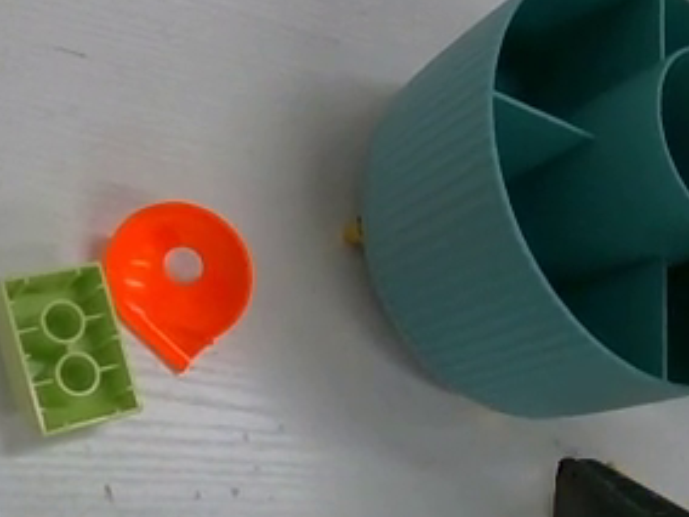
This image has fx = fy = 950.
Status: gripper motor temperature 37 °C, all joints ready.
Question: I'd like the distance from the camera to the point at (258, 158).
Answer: Approximately 0.354 m.

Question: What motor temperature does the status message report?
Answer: 37 °C

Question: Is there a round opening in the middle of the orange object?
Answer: Yes, there is.

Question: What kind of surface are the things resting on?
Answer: They are resting on a whitish surface with faint streaks or grain.

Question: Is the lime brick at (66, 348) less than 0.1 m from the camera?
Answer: No.

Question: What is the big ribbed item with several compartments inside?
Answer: It is a teal divided organizer, like a desk caddy.

